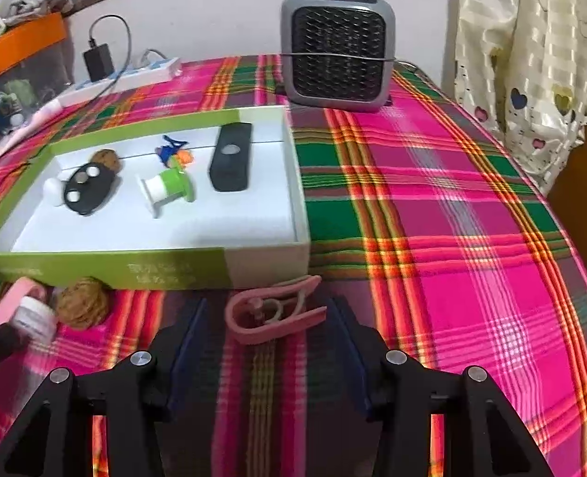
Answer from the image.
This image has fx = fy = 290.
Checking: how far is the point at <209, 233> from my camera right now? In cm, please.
Looks like 17.2 centimetres.
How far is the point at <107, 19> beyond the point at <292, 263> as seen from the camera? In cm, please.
By about 27.1 centimetres.
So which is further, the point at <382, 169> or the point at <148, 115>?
The point at <148, 115>.
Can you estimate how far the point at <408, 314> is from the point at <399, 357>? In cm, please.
6.8 centimetres
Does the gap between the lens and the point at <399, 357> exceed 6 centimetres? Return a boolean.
True
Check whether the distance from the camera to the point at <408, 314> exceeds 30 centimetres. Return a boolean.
False
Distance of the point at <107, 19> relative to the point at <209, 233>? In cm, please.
Roughly 65.3 centimetres in a straight line.
